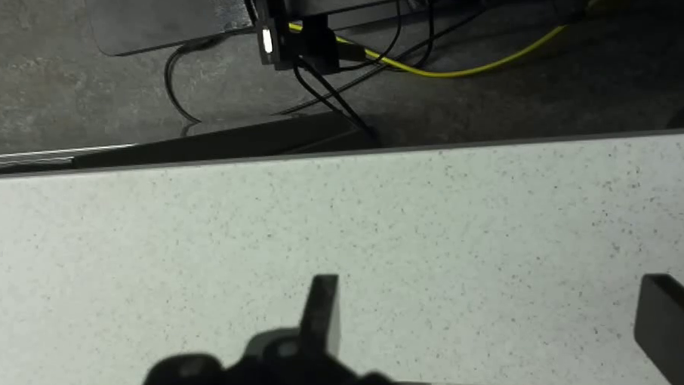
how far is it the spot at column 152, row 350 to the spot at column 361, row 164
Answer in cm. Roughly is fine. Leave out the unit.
22
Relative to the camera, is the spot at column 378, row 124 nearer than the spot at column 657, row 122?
no
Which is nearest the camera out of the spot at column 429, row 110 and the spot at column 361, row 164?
spot at column 361, row 164
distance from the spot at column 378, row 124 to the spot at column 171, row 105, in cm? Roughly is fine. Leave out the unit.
52
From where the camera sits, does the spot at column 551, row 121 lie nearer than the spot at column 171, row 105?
yes
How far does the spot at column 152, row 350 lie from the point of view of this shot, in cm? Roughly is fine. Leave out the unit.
42
